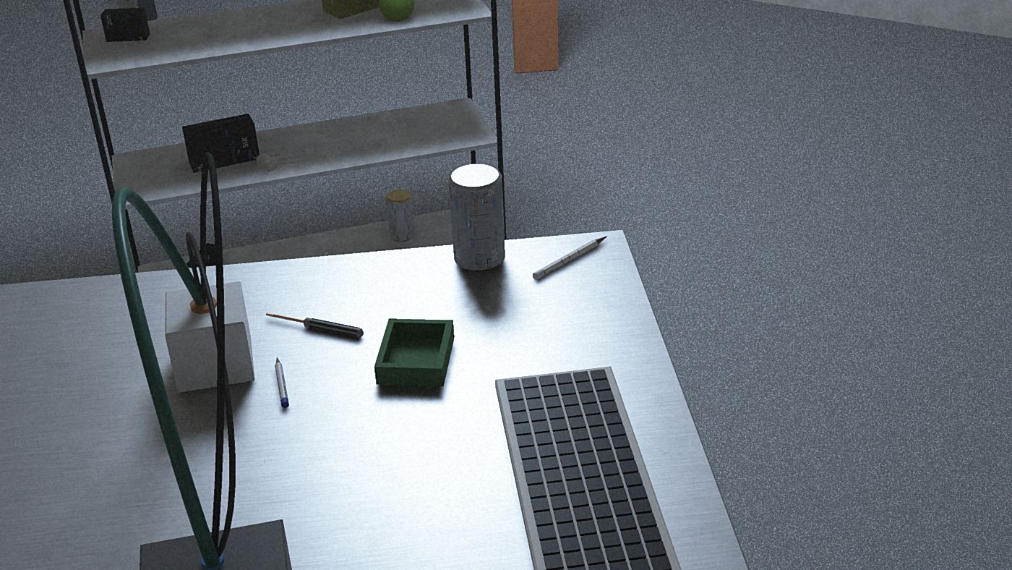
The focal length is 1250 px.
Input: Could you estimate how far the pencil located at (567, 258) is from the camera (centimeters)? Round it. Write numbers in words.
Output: one hundred fifty-eight centimetres
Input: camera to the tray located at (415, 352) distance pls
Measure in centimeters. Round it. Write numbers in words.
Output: one hundred forty-three centimetres
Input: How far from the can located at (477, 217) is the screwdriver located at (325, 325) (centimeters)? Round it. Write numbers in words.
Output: twenty-three centimetres
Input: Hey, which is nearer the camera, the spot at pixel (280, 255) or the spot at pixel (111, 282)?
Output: the spot at pixel (111, 282)
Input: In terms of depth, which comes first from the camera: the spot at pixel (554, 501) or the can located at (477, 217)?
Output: the spot at pixel (554, 501)
